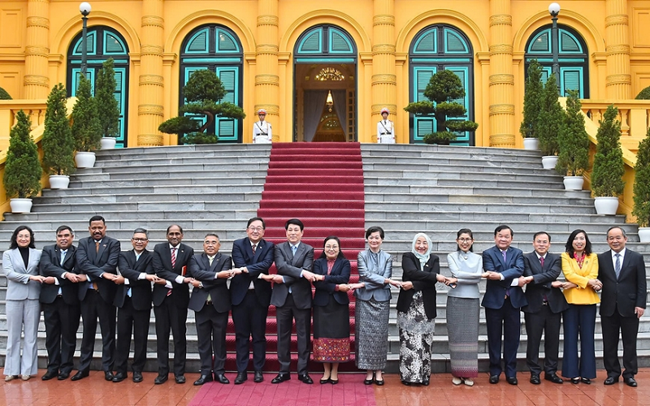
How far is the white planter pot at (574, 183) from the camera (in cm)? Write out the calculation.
Edge pixels: (563, 182), (583, 182)
Actual size ≈ 39.1 cm
Size in pixels = 583 − 563 = 20 px
Focal length ≈ 660 px
Distance = focal length × actual size ÷ size in pixels = 660 × 39.1 ÷ 20 = 1290.3 cm
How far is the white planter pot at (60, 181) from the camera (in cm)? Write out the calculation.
Edge pixels: (49, 181), (69, 181)
Actual size ≈ 39.9 cm
Size in pixels = 69 − 49 = 20 px
Distance = focal length × actual size ÷ size in pixels = 660 × 39.9 ÷ 20 = 1316.7 cm
